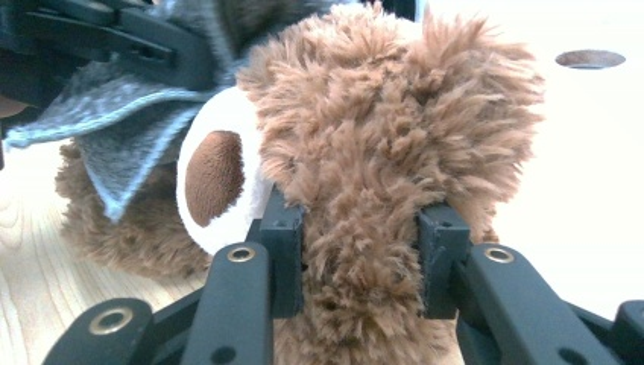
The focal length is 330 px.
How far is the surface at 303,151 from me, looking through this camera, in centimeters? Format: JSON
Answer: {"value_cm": 8.7}
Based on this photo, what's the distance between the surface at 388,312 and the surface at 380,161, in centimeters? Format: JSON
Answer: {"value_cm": 3.7}
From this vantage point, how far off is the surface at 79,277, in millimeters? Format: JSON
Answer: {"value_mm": 208}
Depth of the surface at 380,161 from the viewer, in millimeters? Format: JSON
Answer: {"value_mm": 84}
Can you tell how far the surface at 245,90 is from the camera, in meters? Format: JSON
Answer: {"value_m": 0.099}
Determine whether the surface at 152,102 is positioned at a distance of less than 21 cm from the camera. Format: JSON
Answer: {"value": true}
